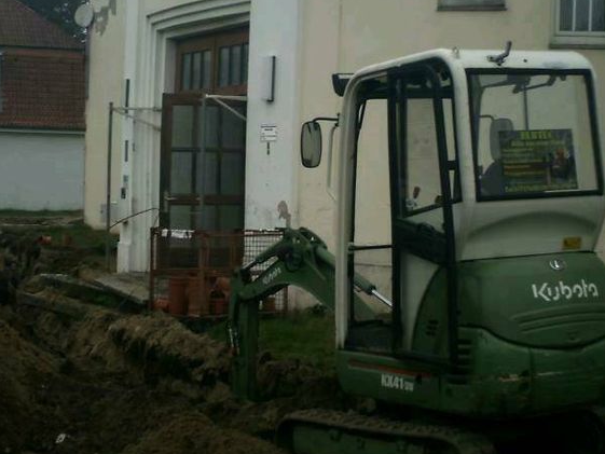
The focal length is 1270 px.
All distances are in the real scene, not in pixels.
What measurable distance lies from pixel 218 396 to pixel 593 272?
360cm

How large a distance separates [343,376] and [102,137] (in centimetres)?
1723

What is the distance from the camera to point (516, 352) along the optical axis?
7.14 m

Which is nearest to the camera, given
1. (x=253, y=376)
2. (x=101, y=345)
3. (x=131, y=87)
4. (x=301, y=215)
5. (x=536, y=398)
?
(x=536, y=398)

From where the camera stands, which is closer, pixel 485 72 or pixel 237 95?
pixel 485 72

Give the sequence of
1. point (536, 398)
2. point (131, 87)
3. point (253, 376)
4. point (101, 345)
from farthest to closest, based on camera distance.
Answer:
point (131, 87) → point (101, 345) → point (253, 376) → point (536, 398)

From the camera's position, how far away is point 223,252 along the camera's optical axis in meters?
14.2

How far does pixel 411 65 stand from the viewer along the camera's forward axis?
25.0ft

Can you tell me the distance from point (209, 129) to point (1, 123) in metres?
28.6

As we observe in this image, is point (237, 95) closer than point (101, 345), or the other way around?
point (101, 345)

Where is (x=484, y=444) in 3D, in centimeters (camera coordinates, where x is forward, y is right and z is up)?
(730, 104, -124)

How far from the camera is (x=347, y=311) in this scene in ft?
26.6

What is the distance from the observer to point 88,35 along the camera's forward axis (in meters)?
25.0

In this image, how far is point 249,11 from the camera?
15.6 metres

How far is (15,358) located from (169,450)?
2.31m

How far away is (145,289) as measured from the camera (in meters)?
15.1

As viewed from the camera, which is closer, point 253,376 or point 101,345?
point 253,376

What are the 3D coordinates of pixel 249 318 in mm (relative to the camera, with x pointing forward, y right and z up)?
(9120, -380, -659)

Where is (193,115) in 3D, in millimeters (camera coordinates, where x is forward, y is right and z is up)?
(16301, -1404, 1432)

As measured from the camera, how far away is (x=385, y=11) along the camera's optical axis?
14.2m

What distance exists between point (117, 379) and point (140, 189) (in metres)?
6.77

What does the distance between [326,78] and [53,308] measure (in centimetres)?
404

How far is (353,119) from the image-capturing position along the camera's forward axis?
8.09 metres
